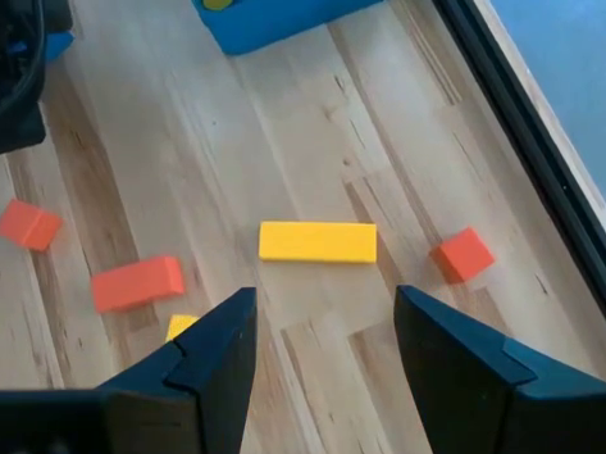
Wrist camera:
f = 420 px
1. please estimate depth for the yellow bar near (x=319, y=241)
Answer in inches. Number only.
12.7
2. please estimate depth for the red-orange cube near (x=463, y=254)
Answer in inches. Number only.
11.7
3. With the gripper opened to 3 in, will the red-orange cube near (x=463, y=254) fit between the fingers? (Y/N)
Y.
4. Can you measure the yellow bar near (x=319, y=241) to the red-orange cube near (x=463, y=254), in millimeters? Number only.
105
